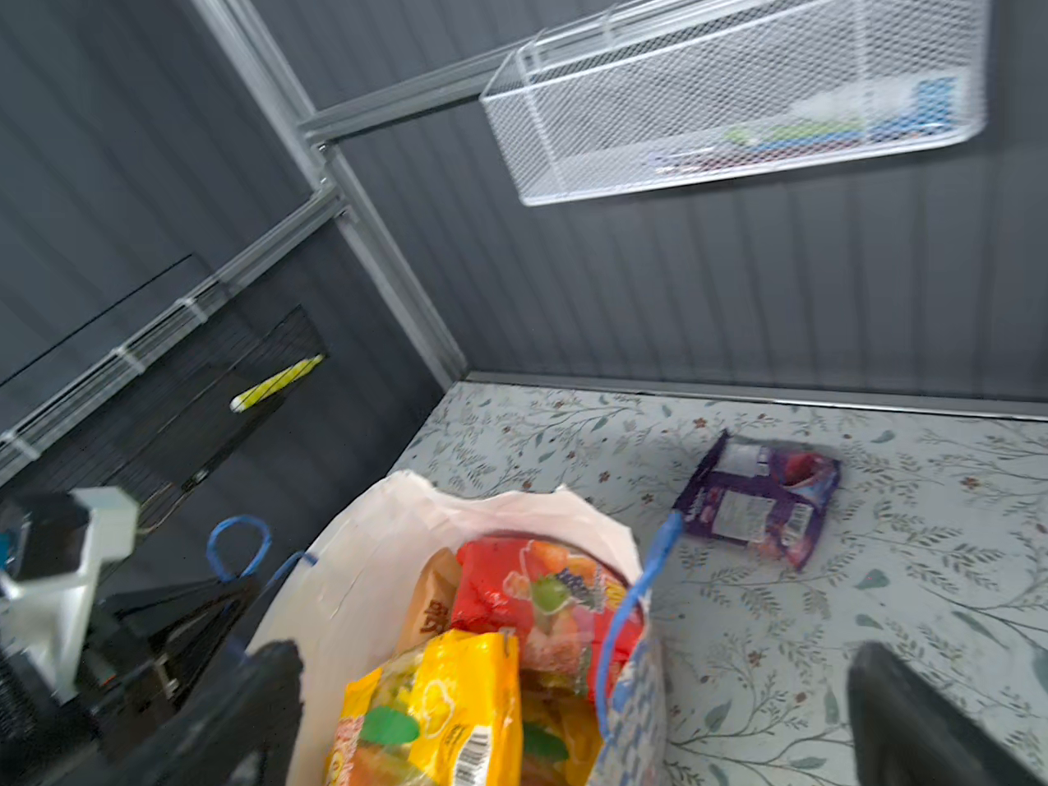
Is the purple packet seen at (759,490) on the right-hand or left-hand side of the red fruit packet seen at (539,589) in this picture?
right
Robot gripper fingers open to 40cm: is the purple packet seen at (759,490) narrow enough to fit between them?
yep
